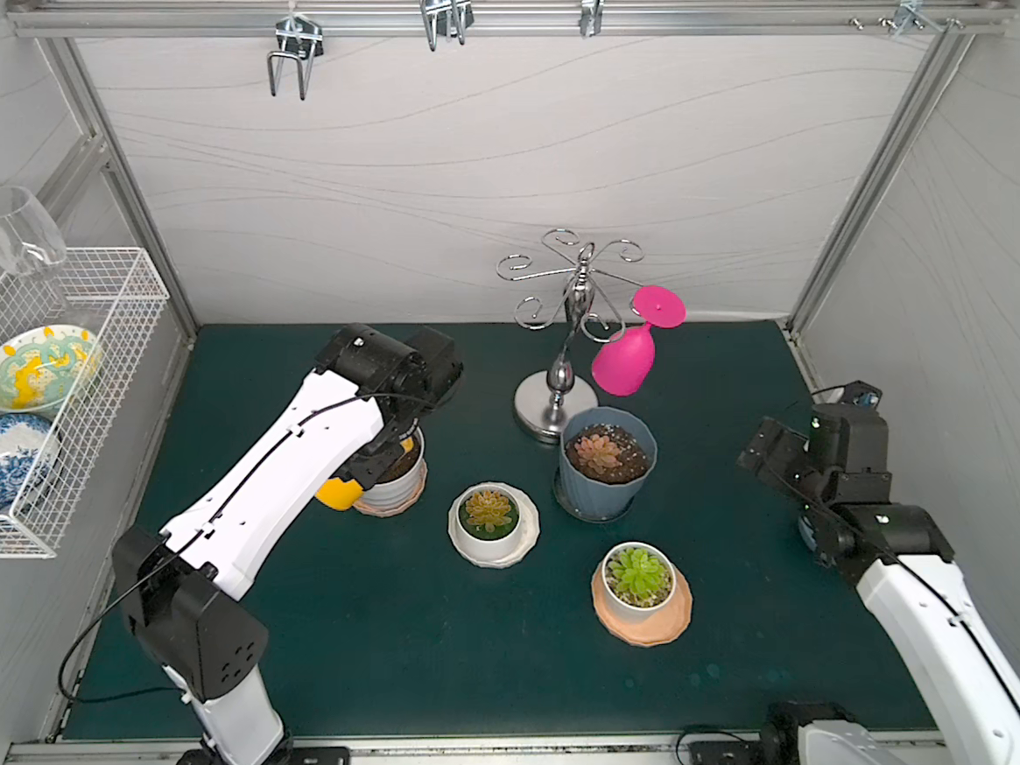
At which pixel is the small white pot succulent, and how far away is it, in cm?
(495, 525), 89.6 cm
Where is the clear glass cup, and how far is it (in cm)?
(4, 214), 64.7 cm
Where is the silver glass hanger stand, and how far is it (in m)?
(539, 405), 1.102 m
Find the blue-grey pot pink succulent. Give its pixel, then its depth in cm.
(607, 453), 93.0 cm
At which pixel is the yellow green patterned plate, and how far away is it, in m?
(44, 368), 0.723 m
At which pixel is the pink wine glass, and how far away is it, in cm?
(621, 365), 96.7 cm
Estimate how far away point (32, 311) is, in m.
0.781
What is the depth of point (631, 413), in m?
0.954
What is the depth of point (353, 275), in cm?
116.7
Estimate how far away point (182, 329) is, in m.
1.241
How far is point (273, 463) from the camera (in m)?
0.482
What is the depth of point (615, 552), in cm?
84.3
